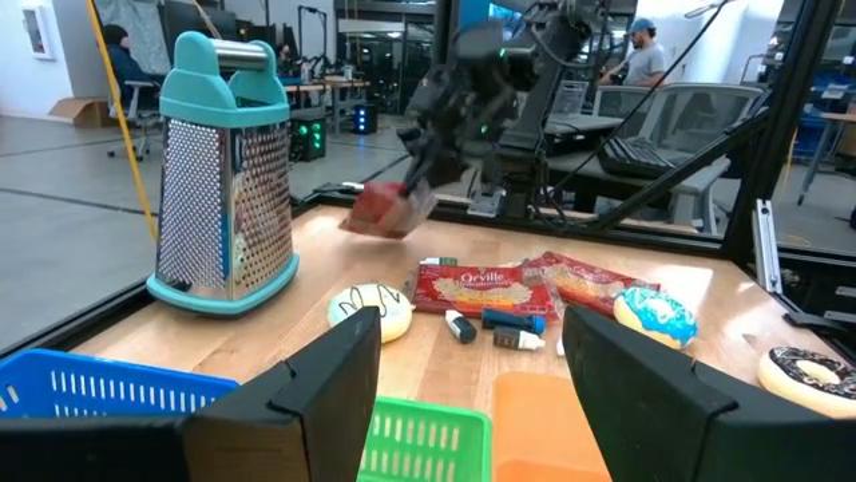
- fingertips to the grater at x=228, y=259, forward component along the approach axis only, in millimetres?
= 283
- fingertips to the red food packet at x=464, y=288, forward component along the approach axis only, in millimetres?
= 368
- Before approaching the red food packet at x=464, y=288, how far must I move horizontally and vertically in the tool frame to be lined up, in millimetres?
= right by 28, down by 167
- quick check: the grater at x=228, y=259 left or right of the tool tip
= left
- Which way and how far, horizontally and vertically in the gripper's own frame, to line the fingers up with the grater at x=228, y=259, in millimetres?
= left by 204, down by 96
